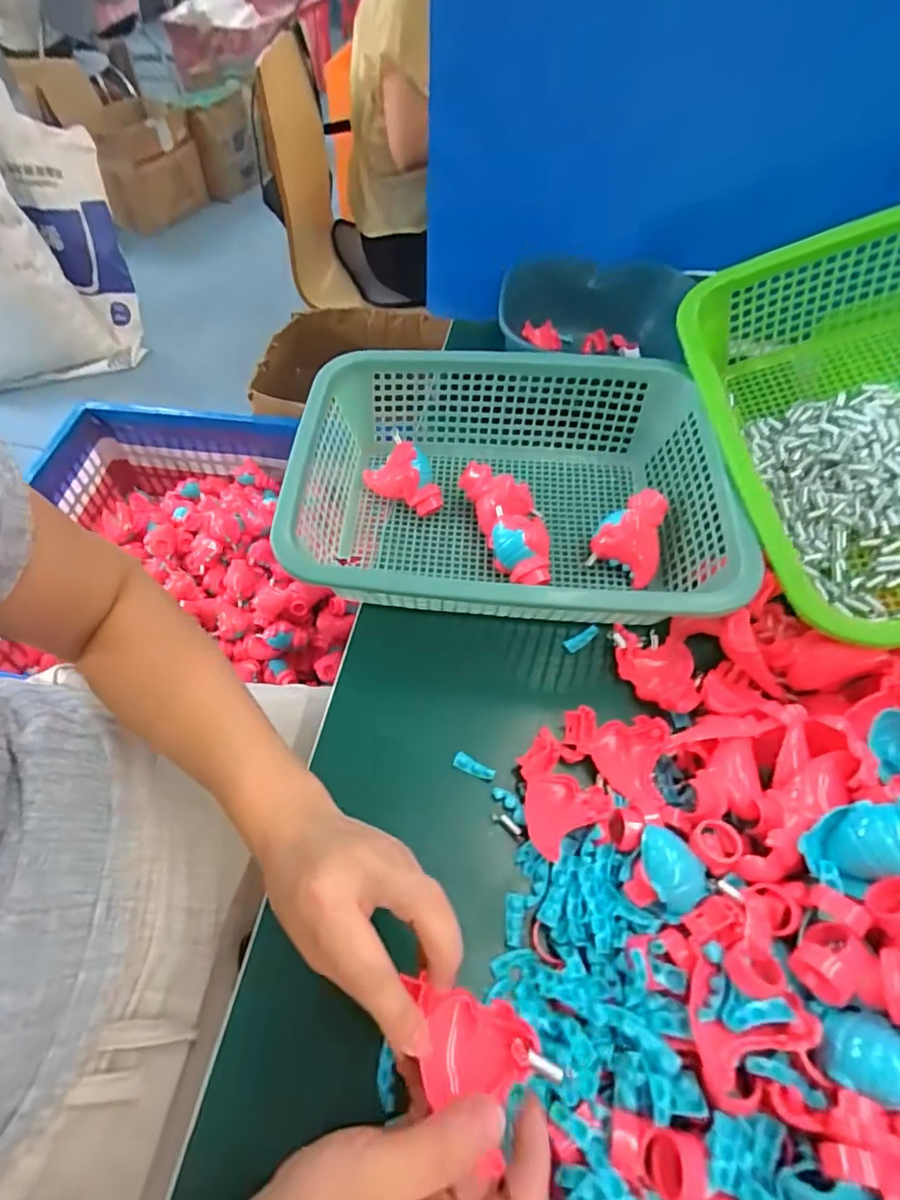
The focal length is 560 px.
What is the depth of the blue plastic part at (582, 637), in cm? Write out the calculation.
Opposite edges: (563, 650), (599, 629)
True span ≈ 3.4 cm
Apparent span = √((599 - 563)² + (650 - 629)²) = 42 px
Distance from the camera = focal length · true span / apparent span = 560 · 3.4 / 42 = 45.3 cm
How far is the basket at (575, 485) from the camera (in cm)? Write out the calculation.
Opposite edges: (272, 528), (761, 550)
True span ≈ 42.7 cm
Apparent span = √((761 - 272)² + (550 - 528)²) = 489 px
Distance from the camera = focal length · true span / apparent span = 560 · 42.7 / 489 = 48.9 cm
